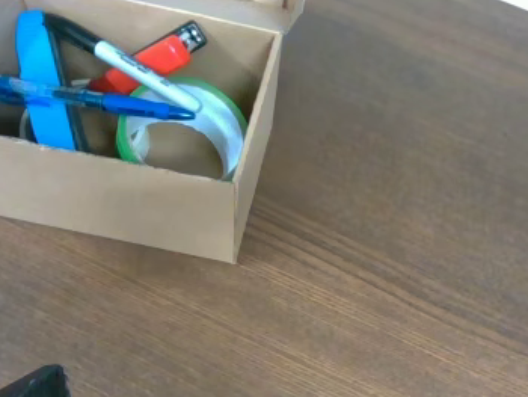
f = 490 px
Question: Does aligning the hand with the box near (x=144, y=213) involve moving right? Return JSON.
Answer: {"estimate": false}

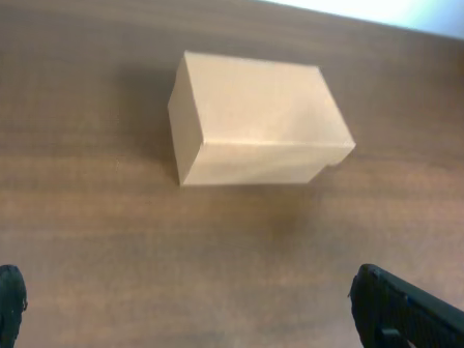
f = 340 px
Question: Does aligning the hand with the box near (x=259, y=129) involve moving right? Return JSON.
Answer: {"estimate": true}

